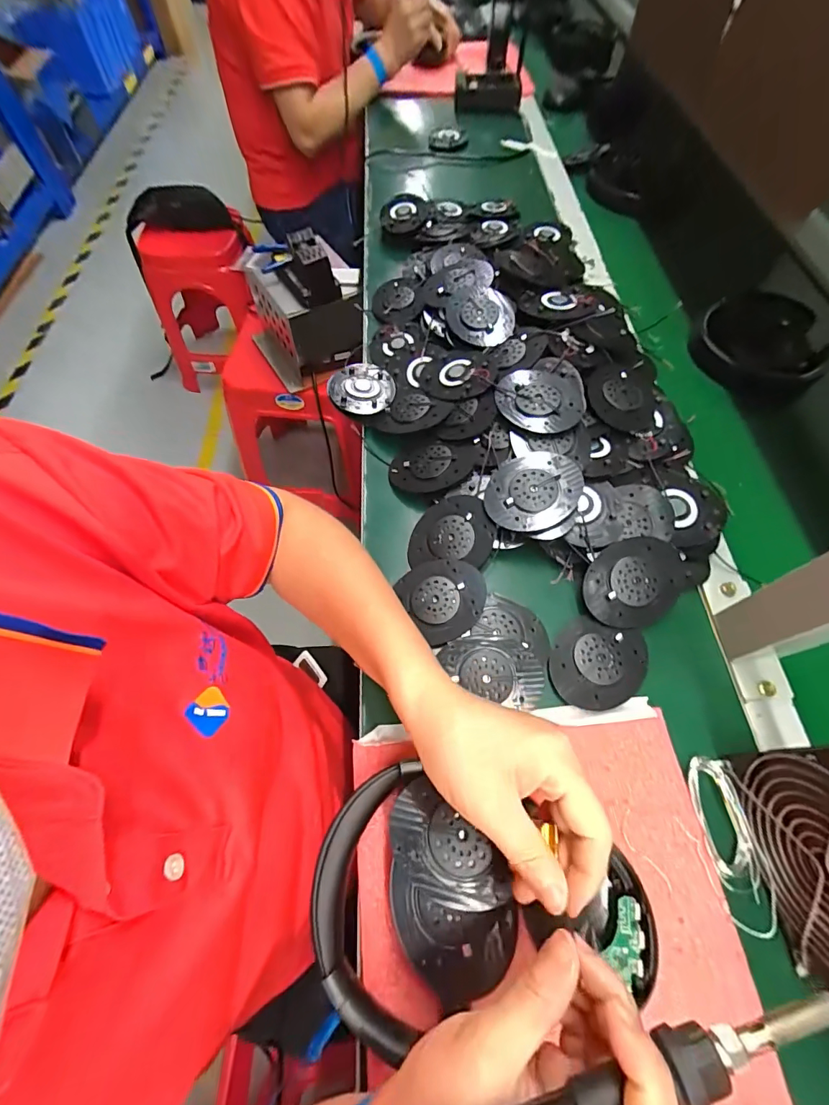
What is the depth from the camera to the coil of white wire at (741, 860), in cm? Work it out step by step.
Edges: (703, 756), (763, 940)
Actual span across the line of sight: about 13.0 cm
Span in the image = sqrt((763 - 703)^2 + (940 - 756)^2) = 194 px
Focal length: about 440 px
Distance = focal length * actual span / span in the image = 440 * 13.0 / 194 = 29.5 cm
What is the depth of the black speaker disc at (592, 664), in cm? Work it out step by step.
Edges: (548, 664), (648, 664)
Actual span across the line of sight: about 8.1 cm
Span in the image = 648 - 548 = 100 px
Distance = focal length * actual span / span in the image = 440 * 8.1 / 100 = 35.6 cm
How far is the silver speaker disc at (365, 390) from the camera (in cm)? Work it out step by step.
Edges: (326, 390), (396, 390)
Actual span across the line of sight: about 7.5 cm
Span in the image = 396 - 326 = 70 px
Distance = focal length * actual span / span in the image = 440 * 7.5 / 70 = 47.1 cm
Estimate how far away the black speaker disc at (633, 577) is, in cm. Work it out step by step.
Edges: (581, 584), (684, 584)
Actual span across the line of sight: about 8.7 cm
Span in the image = 684 - 581 = 103 px
Distance = focal length * actual span / span in the image = 440 * 8.7 / 103 = 37.2 cm
